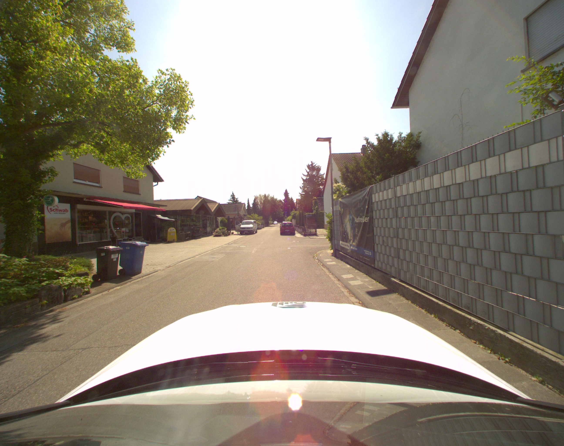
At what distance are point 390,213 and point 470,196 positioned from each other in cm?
188

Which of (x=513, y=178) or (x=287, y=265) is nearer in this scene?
(x=513, y=178)

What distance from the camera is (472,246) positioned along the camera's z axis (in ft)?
8.36

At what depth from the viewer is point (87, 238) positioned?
15111 mm

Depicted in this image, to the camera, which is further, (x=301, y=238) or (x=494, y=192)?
(x=301, y=238)

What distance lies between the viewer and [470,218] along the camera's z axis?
8.41ft

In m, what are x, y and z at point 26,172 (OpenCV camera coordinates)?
(-8.13, -1.53, 6.62)

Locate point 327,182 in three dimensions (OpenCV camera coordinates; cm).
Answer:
(558, -515, 2831)

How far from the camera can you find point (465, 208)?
2.64 m

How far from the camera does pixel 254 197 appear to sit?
7507 centimetres

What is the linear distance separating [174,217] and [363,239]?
2242 cm

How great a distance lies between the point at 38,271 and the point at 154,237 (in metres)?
18.3

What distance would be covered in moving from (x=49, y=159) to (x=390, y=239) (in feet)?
35.1

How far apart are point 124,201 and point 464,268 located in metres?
20.7

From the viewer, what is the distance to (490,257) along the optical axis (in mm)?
2359

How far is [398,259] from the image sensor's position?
420 cm

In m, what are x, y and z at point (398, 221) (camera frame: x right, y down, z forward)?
(2.21, -0.01, 4.17)

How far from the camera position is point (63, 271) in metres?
5.23

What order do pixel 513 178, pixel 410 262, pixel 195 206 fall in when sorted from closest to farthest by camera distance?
pixel 513 178 < pixel 410 262 < pixel 195 206

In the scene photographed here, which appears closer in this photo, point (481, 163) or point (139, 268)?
point (481, 163)

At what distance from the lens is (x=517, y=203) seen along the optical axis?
2074 mm

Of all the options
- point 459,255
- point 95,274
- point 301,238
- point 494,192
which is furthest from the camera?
point 301,238

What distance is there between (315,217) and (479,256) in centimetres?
3467
